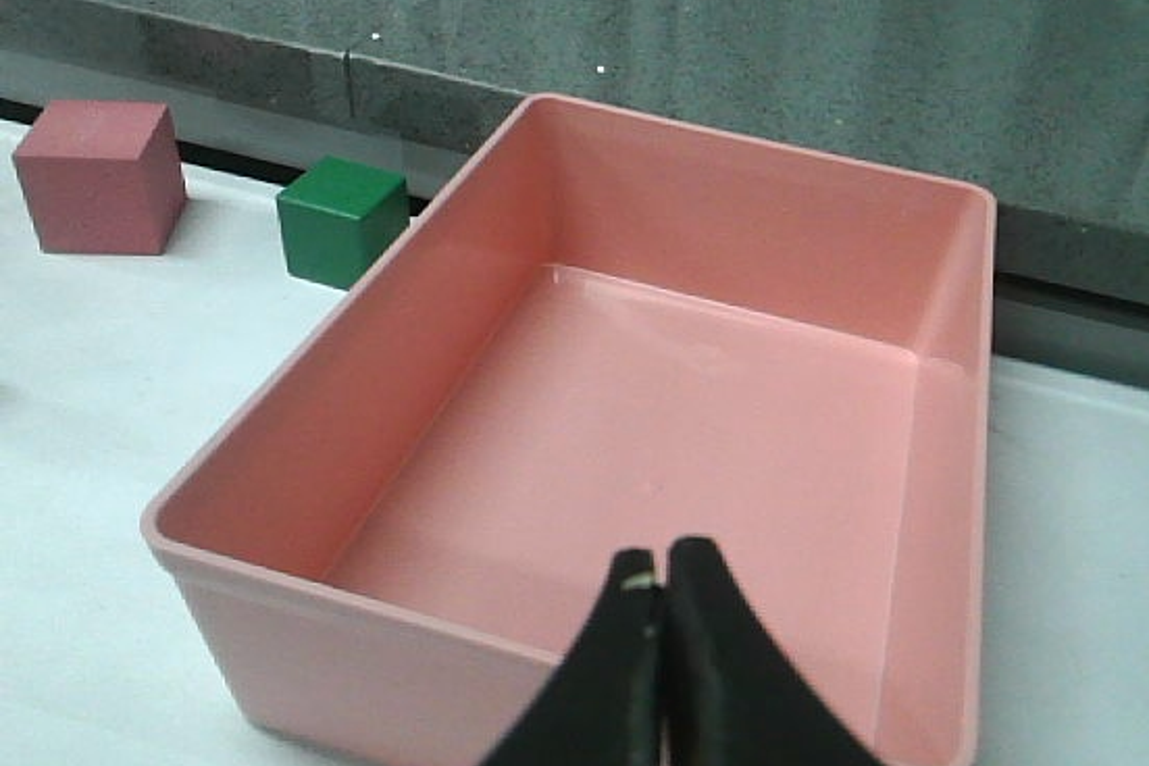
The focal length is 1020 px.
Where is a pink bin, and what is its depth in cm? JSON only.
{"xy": [650, 329], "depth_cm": 54.7}
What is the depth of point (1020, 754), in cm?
38.1
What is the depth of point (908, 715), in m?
0.335
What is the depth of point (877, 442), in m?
0.497
